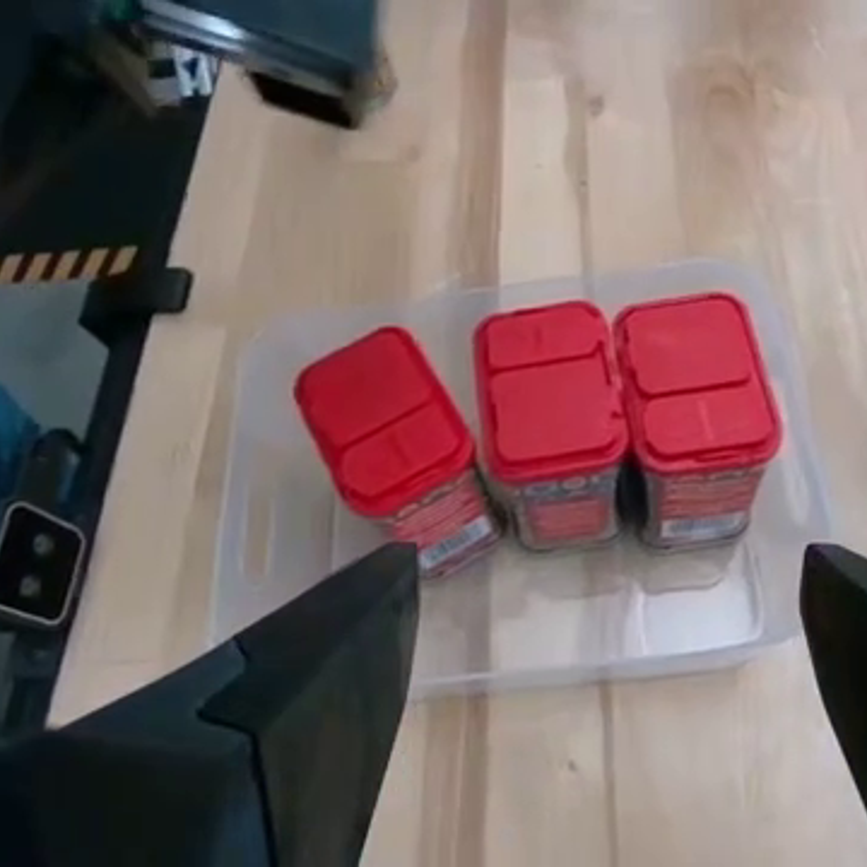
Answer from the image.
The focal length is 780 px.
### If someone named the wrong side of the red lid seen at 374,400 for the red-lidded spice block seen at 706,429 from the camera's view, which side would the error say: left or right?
left

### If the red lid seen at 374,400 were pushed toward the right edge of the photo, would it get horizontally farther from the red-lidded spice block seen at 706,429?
no

